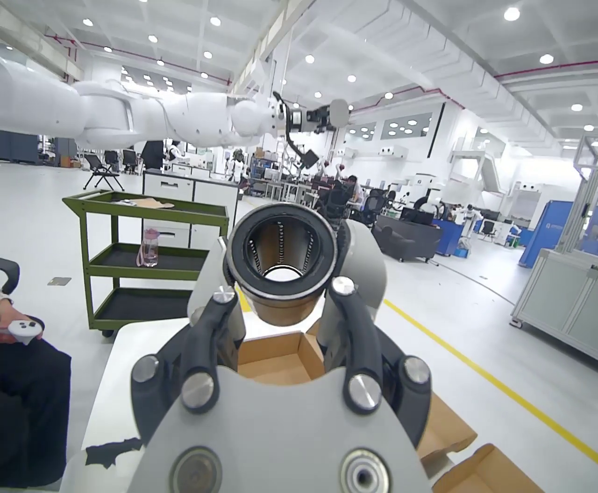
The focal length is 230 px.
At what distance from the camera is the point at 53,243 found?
206.6 cm

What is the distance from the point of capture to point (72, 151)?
203.88 inches

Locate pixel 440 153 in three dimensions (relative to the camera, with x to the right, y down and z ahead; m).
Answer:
(3.468, -1.972, 5.026)

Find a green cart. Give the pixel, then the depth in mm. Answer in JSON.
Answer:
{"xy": [124, 271], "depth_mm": 1084}

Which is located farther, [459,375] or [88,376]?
[459,375]

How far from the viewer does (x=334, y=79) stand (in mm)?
5371

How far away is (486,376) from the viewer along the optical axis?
1.290 meters

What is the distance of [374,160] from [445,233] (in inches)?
128.84

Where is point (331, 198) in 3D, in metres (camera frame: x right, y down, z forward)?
(0.741, -0.749, 4.278)

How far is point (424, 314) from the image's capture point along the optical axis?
189.8 centimetres

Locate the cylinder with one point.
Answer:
[281, 260]

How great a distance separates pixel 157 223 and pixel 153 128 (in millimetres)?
1527

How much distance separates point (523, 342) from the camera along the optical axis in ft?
5.485

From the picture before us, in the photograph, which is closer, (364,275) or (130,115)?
(364,275)

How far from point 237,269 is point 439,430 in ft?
1.916

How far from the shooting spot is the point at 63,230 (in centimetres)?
237.5

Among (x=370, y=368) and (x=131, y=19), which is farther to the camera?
(x=131, y=19)

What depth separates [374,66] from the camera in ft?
14.853

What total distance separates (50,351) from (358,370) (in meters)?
0.852
